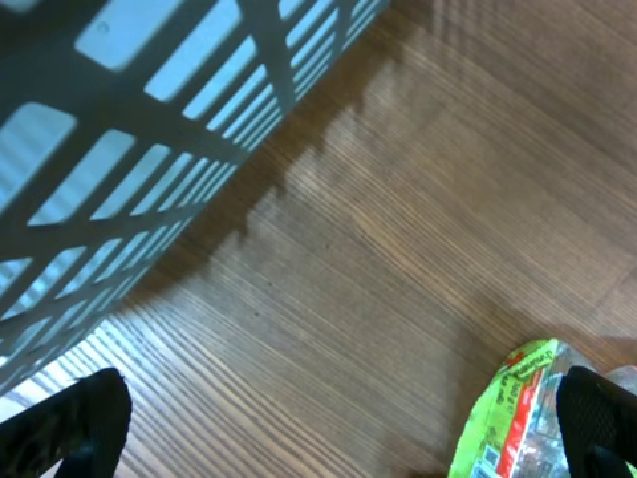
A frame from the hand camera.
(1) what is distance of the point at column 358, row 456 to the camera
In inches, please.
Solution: 11.3in
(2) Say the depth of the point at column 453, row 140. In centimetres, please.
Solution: 27.6cm
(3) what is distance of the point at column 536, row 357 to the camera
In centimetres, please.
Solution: 24.6cm
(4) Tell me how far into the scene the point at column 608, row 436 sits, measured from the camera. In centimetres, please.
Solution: 7.4cm
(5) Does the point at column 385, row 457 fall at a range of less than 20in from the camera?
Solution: Yes
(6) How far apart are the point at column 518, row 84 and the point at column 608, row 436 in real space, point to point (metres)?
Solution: 0.252m
